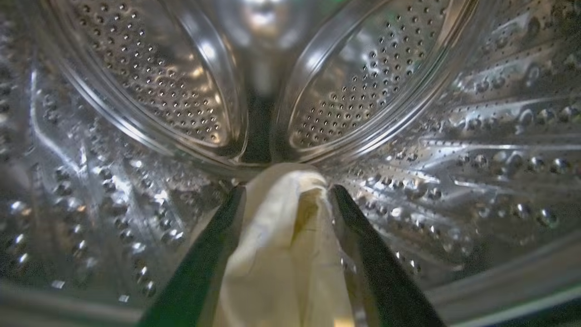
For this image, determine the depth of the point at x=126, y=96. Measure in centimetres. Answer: 31.0 centimetres.
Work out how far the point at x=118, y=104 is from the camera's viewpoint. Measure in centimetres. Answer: 31.1 centimetres.
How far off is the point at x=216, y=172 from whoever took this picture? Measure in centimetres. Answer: 36.8 centimetres.
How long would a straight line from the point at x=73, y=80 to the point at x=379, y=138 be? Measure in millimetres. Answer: 432 millimetres.
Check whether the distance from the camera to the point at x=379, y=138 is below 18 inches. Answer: Yes.
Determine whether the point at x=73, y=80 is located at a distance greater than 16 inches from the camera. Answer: No.
